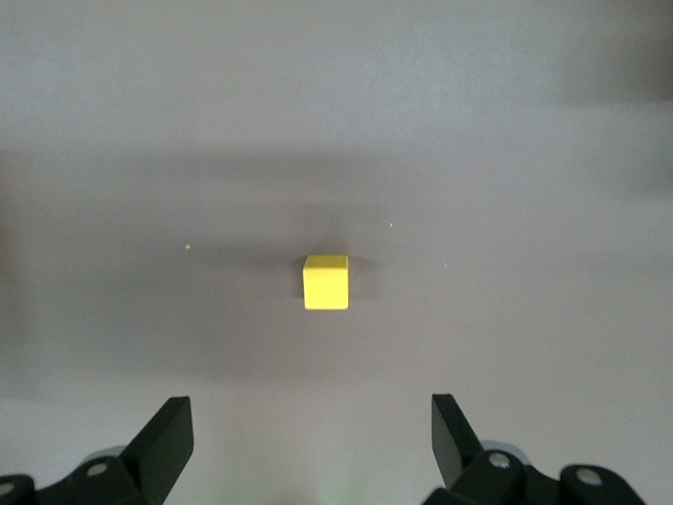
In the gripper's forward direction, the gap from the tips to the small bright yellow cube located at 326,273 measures 28.5 cm.
